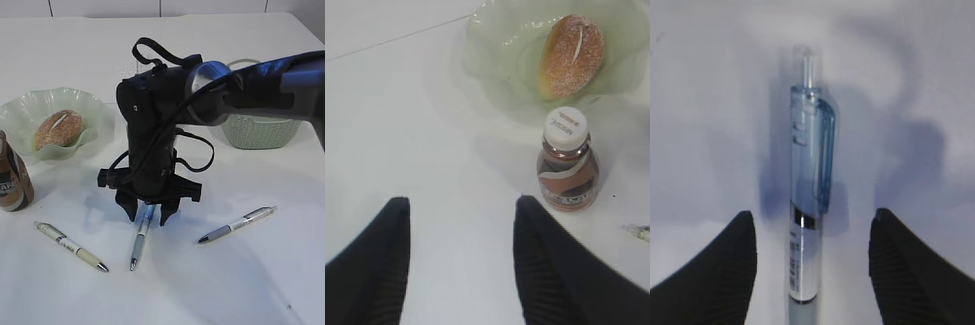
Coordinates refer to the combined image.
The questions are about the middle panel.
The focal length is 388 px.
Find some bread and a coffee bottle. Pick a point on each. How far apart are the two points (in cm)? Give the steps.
Bread: at (571, 55), depth ≈ 44.0 cm
Coffee bottle: at (566, 160), depth ≈ 31.3 cm
Difference in the image plane ≈ 11.3 cm
Depth difference = 44.0 − 31.3 = 12.7 cm
Total distance = √(difference in the image plane² + depth difference²) = √(11.3² + 12.7²) = 17.0 cm
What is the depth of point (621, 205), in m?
0.414
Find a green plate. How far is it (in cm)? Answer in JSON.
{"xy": [492, 47], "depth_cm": 52.3}
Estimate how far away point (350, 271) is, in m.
0.078
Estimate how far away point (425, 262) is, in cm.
44.1
